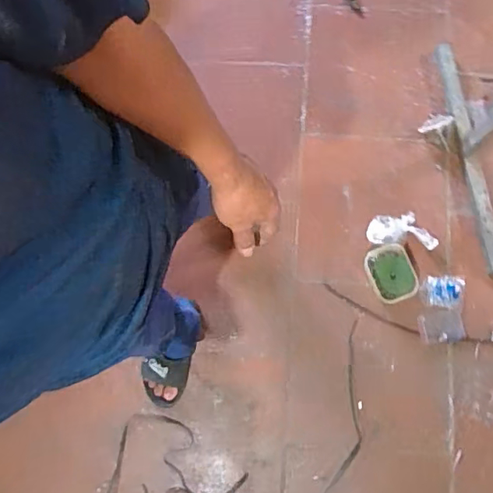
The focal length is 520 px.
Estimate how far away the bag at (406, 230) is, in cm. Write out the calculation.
Edges: (365, 231), (438, 239)
Actual size: about 19.1 cm
Apparent size = sqrt((438 - 365)^2 + (239 - 231)^2) = 73 px
Depth = focal length * actual size / apparent size = 520 * 19.1 / 73 = 136.1 cm
